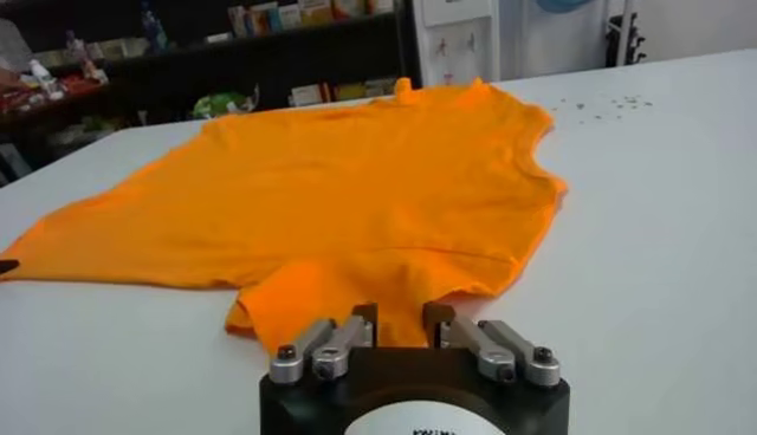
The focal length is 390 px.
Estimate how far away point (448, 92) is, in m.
0.601
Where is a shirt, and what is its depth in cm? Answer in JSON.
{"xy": [355, 189], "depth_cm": 40.3}
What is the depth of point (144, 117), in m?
2.092
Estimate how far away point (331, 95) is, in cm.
191.5
